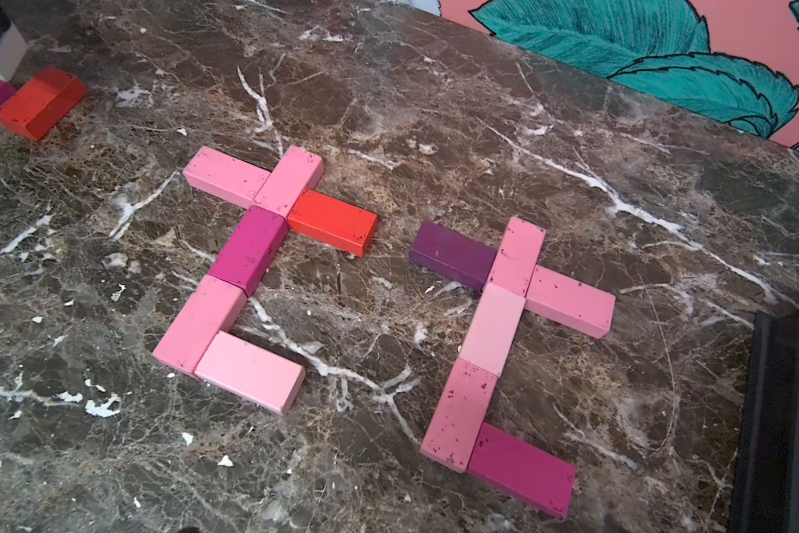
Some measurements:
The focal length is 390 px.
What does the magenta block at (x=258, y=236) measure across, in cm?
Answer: 3.3
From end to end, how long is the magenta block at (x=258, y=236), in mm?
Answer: 58
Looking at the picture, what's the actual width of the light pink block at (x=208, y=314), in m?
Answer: 0.028
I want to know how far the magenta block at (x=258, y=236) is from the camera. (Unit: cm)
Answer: 27.9
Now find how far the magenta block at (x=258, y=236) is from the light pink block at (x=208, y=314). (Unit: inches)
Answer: 2.5
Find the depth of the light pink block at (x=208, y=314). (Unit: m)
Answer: 0.255
